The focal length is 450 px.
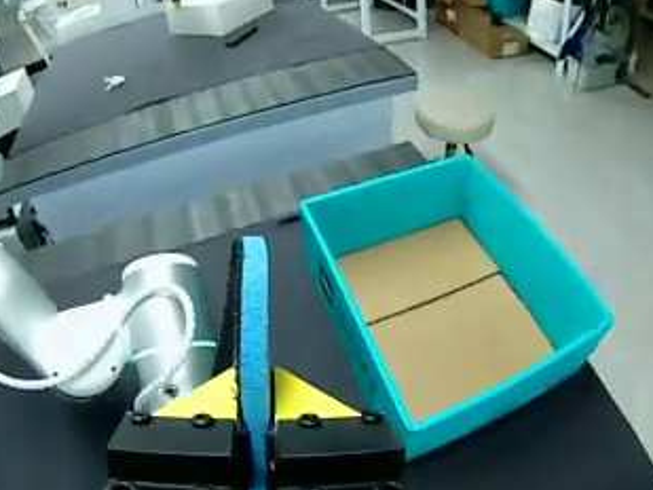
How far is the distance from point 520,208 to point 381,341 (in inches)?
11.03

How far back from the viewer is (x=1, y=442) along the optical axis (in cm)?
51.0

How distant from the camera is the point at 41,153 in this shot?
110.6cm

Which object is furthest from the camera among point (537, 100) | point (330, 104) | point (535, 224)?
point (537, 100)

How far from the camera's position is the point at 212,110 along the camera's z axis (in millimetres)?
1161

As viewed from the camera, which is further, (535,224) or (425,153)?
(425,153)

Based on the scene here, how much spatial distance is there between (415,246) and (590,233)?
4.943 feet

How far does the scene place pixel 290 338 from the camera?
0.651 meters

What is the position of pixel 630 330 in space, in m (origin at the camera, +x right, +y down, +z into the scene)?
(1.217, 0.359, 1.438)

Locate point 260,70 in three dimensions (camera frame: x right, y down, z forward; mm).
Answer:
(-198, -551, 1319)

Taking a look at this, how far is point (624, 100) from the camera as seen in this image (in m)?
2.599

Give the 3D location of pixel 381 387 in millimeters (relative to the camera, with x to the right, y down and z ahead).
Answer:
(63, 157, 472)

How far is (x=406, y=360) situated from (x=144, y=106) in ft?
3.535

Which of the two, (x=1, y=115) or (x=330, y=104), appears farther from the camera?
(x=1, y=115)

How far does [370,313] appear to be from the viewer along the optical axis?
66.9cm

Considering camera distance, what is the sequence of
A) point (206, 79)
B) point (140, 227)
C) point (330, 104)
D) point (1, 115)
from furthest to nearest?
point (1, 115) → point (206, 79) → point (330, 104) → point (140, 227)

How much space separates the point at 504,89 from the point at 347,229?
254.2cm

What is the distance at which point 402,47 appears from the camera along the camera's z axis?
3256 mm

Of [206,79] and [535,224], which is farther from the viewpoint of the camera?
[206,79]

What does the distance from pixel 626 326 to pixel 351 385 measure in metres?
1.456

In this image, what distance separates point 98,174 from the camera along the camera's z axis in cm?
107.1

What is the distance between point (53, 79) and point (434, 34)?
304.3cm

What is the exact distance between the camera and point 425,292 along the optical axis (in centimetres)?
68.8
